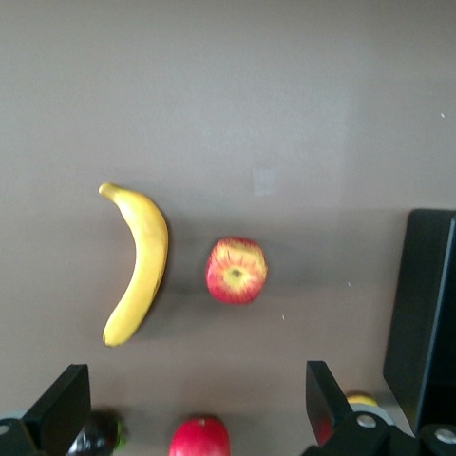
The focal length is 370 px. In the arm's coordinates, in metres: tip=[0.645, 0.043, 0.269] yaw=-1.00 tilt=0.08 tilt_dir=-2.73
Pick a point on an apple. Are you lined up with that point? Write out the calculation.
Apple: pixel (236, 270)
Going straight down, the gripper lands at: (216, 255)
Offset right in the image ~ 0.020 m
Offset up in the image ~ -0.015 m
Image right, in the arm's axes = (cos(yaw), sin(yaw)) = (cos(-1.00), sin(-1.00)) = (0.540, -0.841)
Image up, in the arm's axes = (-sin(yaw), cos(yaw)) = (0.841, 0.540)
Move = offset right * image right + offset up * image up = 0.020 * (0.540, -0.841) + (-0.015) * (0.841, 0.540) = (-0.002, -0.025) m
Goal = tip + move = (0.645, 0.043) + (-0.002, -0.025) = (0.643, 0.018) m
Length of the move = sqrt((-0.002)**2 + (-0.025)**2) = 0.025 m
Lined up (within 0.02 m)? 0.025 >= 0.02, so no
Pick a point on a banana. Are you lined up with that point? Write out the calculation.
Banana: pixel (145, 220)
Going straight down, the gripper lands at: (216, 255)
Offset right in the image ~ -0.078 m
Offset up in the image ~ 0.036 m
Image right, in the arm's axes = (cos(yaw), sin(yaw)) = (cos(-1.00), sin(-1.00)) = (0.540, -0.841)
Image up, in the arm's axes = (-sin(yaw), cos(yaw)) = (0.841, 0.540)
Move = offset right * image right + offset up * image up = -0.078 * (0.540, -0.841) + 0.036 * (0.841, 0.540) = (-0.012, 0.085) m
Goal = tip + move = (0.645, 0.043) + (-0.012, 0.085) = (0.633, 0.128) m
Length of the move = sqrt((-0.012)**2 + 0.085**2) = 0.086 m
Lined up (within 0.02 m)? 0.086 >= 0.02, so no
